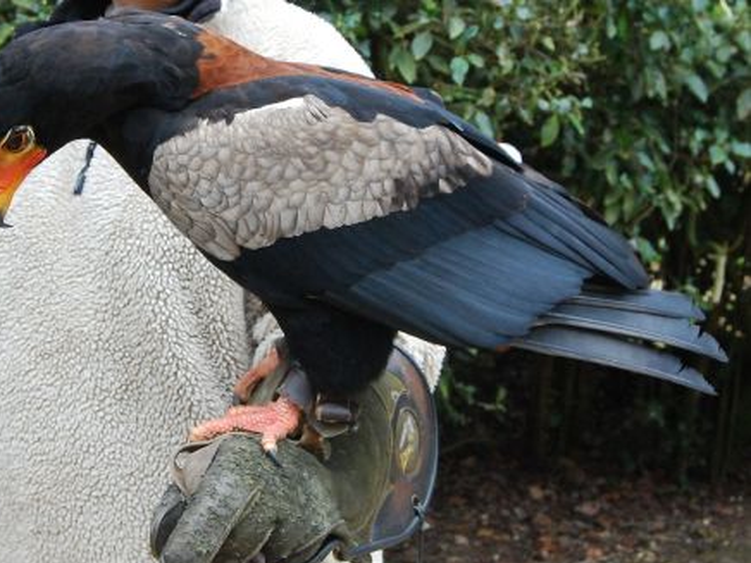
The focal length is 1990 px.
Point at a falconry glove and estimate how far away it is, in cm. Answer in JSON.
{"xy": [302, 491], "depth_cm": 144.7}
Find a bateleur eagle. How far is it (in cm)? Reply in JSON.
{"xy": [331, 202], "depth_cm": 152.3}
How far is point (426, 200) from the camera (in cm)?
156.6
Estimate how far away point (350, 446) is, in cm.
153.4
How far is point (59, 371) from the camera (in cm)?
161.0
